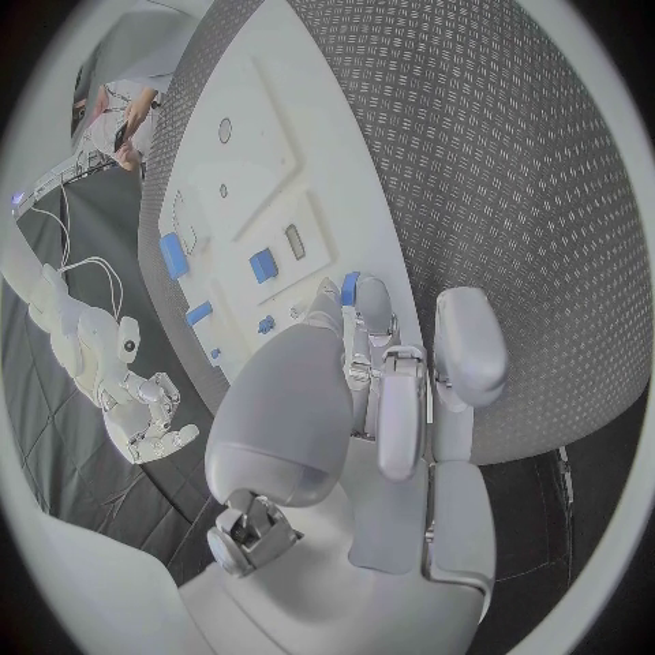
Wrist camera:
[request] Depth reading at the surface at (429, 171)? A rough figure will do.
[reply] The depth is 4 inches.
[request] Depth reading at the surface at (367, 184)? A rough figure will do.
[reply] The depth is 4 inches.
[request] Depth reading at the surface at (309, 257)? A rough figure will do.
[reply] The depth is 6 inches.
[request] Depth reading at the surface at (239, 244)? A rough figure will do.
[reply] The depth is 7 inches.
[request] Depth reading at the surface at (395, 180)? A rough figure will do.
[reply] The depth is 4 inches.
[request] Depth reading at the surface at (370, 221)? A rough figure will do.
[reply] The depth is 5 inches.
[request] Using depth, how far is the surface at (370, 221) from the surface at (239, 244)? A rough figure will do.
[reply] Best guess: 5 inches.
